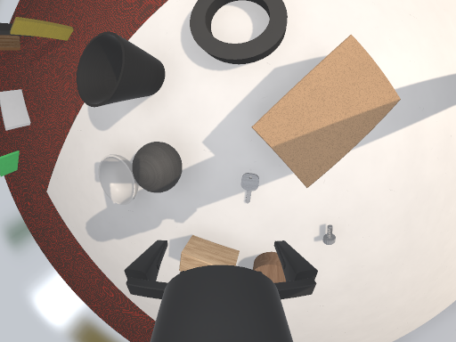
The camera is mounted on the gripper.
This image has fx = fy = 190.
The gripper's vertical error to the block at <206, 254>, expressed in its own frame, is 10.5 cm down.
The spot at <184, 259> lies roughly 16.4 cm from the fingertips.
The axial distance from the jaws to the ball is 9.2 cm.
